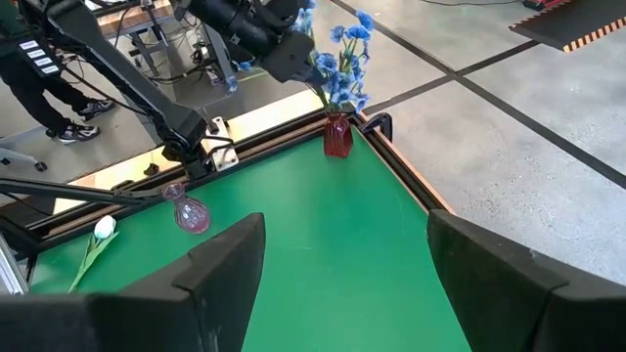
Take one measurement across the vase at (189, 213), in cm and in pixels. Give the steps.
Actual size: about 10.6 cm
Edge pixels: (164, 188), (205, 229)
Size in pixels = sqrt((205 - 164)^2 + (229 - 188)^2) = 58 px
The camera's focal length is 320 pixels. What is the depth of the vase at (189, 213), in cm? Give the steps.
Distance = focal length * actual size / size in pixels = 320 * 10.6 / 58 = 58.5 cm
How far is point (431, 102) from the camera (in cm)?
201.0
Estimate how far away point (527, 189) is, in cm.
149.8
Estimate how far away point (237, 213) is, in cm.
63.1
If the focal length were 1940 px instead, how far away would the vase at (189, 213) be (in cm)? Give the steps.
Distance = focal length * actual size / size in pixels = 1940 * 10.6 / 58 = 354.6 cm
